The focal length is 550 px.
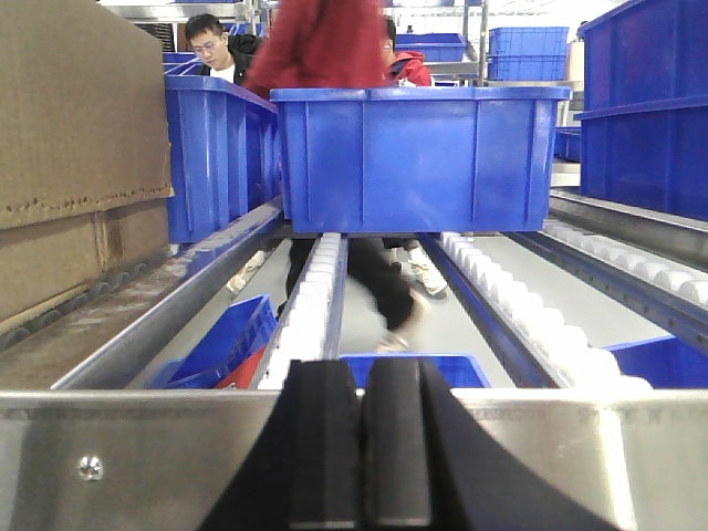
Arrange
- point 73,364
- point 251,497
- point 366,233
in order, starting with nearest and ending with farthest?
point 251,497 → point 73,364 → point 366,233

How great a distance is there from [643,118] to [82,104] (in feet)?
2.401

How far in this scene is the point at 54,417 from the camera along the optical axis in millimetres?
189

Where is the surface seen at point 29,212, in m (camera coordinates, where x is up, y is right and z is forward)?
(0.020, -0.185, 0.314)

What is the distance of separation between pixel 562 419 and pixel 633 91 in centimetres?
78.3

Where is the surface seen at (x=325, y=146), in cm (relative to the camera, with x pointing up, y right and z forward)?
(12.1, -3.3, 65.4)

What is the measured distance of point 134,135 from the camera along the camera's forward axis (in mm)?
455

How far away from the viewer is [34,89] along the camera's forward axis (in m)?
0.314

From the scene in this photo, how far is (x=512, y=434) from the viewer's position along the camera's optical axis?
189 mm

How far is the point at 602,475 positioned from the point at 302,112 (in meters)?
0.536

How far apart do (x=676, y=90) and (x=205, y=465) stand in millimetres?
779

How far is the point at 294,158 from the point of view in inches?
26.21

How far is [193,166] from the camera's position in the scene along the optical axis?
58.4cm

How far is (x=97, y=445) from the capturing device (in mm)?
189

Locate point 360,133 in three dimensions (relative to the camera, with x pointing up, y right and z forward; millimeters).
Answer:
(136, 8, 650)

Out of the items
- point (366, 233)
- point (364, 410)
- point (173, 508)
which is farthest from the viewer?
point (366, 233)

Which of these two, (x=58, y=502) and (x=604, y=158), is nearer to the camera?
(x=58, y=502)

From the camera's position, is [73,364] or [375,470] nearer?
[375,470]

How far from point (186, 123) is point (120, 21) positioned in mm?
148

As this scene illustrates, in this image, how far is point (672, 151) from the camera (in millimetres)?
736

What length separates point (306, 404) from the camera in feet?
0.308

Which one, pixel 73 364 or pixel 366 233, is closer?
pixel 73 364

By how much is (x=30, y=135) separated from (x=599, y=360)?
1.095ft
